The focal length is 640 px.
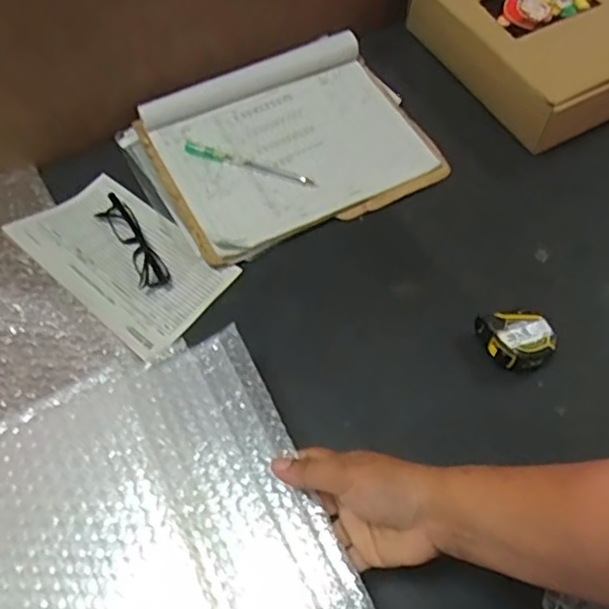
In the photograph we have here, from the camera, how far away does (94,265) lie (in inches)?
26.14

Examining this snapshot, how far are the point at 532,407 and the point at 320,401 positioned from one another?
7.74 inches

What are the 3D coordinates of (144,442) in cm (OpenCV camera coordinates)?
(-11.6, 10.1, 46.5)

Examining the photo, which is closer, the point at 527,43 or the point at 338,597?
the point at 338,597

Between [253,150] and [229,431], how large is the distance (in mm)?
369

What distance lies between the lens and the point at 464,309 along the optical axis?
0.62m

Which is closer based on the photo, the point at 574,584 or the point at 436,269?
the point at 574,584

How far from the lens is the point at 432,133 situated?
2.515 ft

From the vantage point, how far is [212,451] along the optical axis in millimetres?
479

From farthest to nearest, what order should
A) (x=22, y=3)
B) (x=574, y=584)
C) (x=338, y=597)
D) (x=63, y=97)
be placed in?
(x=63, y=97) → (x=22, y=3) → (x=338, y=597) → (x=574, y=584)

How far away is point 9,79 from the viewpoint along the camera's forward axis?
66.8cm

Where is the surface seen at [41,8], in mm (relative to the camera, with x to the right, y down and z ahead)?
(-259, -293, 629)

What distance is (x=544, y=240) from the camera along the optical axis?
68.1 cm

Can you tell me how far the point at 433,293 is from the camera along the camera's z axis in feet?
2.06

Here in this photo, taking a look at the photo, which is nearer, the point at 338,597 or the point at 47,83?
the point at 338,597

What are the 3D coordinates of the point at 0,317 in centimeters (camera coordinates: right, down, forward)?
(-28.4, 1.3, 59.5)

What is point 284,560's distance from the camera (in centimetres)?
43.8

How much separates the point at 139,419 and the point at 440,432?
27.4 centimetres

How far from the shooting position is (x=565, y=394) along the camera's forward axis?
59.4cm

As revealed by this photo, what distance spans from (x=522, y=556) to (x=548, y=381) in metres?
0.27

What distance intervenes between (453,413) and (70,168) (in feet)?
1.66

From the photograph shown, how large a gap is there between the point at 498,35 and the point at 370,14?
0.20m

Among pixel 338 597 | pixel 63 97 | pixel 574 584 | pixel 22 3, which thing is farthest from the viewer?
pixel 63 97
